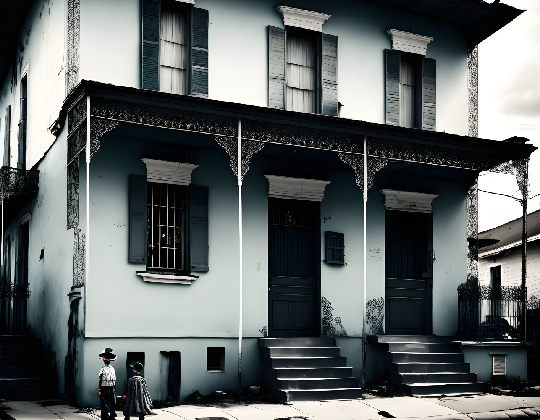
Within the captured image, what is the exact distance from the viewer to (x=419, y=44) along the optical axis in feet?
56.1

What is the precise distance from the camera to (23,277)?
1790 centimetres

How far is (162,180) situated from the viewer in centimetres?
1381

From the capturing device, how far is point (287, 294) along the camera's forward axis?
15.1 meters

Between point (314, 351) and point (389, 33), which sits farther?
point (389, 33)

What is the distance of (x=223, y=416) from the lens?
11.6 m

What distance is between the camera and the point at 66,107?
13.4 metres

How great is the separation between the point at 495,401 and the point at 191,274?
6.31 meters

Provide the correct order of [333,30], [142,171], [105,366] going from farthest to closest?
1. [333,30]
2. [142,171]
3. [105,366]

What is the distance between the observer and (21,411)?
11.6 metres

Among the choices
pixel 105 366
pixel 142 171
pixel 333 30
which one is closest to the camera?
pixel 105 366

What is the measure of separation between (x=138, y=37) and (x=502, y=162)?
8.40m

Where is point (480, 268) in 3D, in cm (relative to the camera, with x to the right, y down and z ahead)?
(790, 220, 2686)

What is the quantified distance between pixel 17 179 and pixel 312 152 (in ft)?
23.2

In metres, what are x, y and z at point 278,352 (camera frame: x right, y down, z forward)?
(0.16, 2.77, 13.87)

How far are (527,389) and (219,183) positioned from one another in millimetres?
7594

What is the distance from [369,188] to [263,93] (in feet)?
10.1

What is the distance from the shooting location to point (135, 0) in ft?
45.8

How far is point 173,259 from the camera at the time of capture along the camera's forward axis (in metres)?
13.9

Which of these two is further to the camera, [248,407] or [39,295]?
[39,295]

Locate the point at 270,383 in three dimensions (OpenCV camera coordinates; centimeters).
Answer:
(0, 327, 1346)

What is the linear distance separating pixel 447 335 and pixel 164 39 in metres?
9.09

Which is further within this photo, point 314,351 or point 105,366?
point 314,351
